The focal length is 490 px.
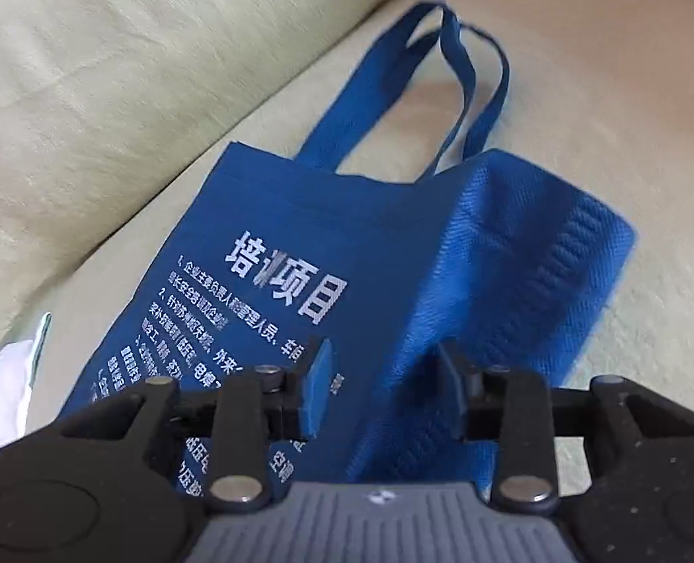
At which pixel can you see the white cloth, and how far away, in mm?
[3, 386], 492 mm

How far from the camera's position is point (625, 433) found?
6.5 centimetres

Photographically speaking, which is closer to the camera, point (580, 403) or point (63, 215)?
point (580, 403)

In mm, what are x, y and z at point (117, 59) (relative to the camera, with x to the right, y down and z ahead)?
(-243, -223, 434)

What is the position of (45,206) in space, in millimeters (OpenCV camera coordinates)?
(-373, -81, 521)

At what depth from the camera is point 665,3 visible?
0.199 m

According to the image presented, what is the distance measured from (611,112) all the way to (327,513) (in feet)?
0.686

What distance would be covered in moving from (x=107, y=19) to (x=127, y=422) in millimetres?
481

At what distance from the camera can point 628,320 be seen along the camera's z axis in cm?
14.7

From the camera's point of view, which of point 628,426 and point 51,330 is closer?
point 628,426

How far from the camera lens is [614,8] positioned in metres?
0.223

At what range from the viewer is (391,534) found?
5.1cm

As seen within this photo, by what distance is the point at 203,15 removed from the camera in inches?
16.88

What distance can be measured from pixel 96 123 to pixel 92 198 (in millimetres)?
99

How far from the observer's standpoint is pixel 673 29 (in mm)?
187

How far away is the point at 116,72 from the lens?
17.43 inches

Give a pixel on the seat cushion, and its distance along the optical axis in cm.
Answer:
[691, 201], 14.7 cm

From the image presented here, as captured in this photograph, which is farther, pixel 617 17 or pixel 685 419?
pixel 617 17

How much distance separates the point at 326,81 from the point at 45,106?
1.038 ft
